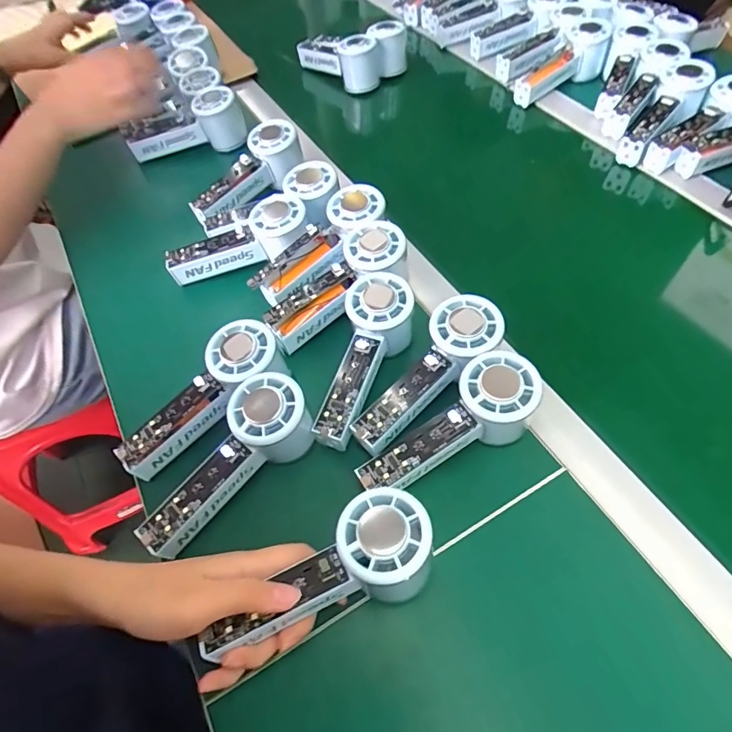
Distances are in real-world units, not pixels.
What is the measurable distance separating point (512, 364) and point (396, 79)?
24.29 inches

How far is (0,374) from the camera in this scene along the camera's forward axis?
59.0cm

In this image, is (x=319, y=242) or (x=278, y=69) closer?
(x=319, y=242)

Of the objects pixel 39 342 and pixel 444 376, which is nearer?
pixel 444 376

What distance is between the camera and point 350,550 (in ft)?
0.916

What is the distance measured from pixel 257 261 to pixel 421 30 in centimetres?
62.5

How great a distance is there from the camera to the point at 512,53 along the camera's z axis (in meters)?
0.688

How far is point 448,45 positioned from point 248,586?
0.866 meters

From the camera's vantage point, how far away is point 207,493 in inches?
13.11

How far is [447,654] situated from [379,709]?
0.120 meters

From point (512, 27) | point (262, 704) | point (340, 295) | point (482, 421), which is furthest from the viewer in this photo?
point (512, 27)

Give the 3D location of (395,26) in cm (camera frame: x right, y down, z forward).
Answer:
(4.4, -50.6, 69.5)

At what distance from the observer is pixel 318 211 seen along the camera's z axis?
486 mm

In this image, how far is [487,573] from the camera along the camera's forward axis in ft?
2.321

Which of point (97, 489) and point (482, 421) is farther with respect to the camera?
point (97, 489)

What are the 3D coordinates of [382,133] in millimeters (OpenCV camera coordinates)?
(30, -412, 828)

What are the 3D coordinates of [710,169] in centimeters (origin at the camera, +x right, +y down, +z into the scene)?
(40.6, -23.1, 54.9)

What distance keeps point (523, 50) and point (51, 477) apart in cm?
137.0

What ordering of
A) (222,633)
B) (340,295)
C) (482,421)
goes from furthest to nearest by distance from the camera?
(340,295), (482,421), (222,633)

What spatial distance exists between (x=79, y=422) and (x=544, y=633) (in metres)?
0.790

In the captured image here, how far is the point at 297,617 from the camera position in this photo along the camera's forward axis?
28.9 centimetres

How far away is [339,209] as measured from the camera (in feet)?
1.528

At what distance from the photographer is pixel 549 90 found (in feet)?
2.182
